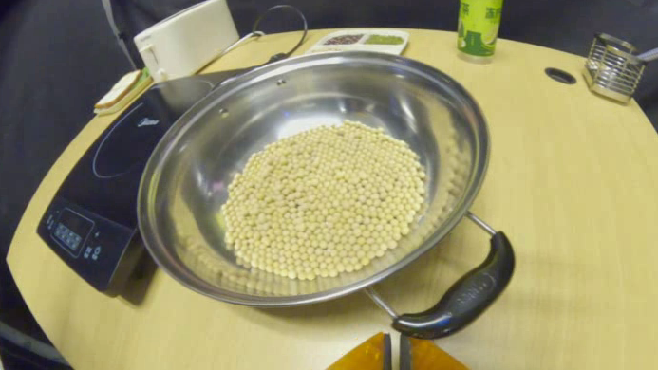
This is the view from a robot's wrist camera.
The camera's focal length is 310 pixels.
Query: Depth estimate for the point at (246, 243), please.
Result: Somewhere near 0.232 meters.
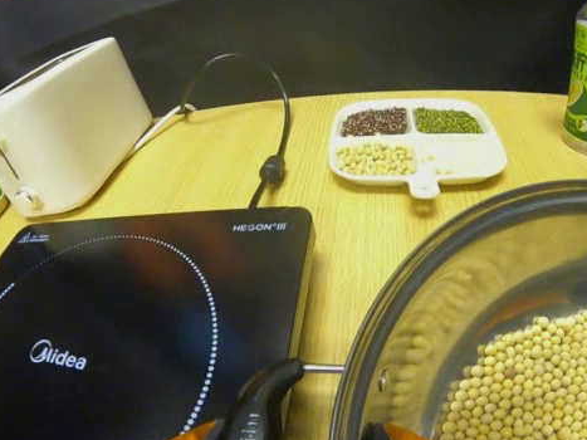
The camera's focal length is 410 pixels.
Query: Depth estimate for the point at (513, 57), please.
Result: Somewhere near 0.488 meters.
